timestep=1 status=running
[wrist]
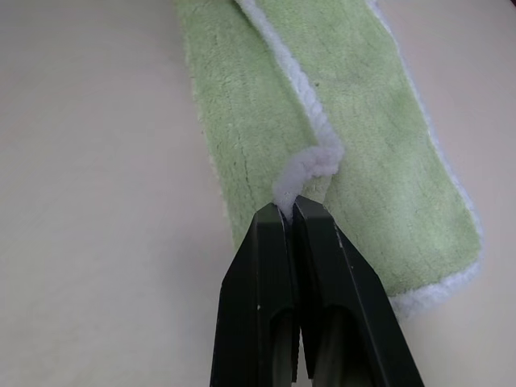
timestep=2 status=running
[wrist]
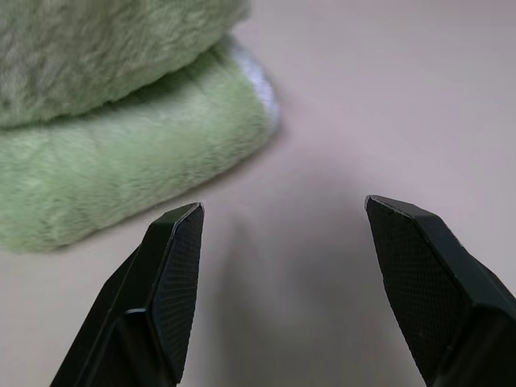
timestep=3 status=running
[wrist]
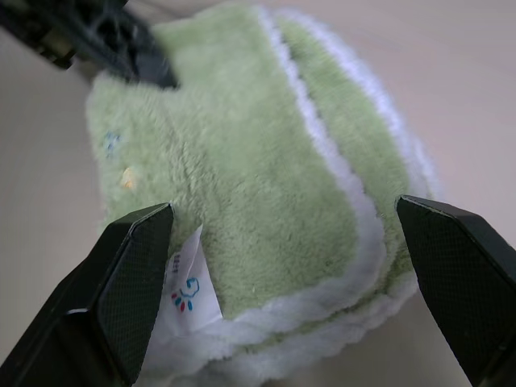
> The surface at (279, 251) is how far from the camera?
10.3cm
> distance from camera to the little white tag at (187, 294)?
9.2cm
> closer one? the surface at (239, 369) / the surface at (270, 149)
the surface at (239, 369)
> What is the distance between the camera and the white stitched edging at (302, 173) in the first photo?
9.6cm
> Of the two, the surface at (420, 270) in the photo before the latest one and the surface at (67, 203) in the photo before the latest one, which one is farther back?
the surface at (67, 203) in the photo before the latest one
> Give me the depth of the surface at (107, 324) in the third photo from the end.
11.4cm
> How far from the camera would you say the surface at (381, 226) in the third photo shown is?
10.5cm
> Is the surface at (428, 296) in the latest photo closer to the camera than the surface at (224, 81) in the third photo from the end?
yes
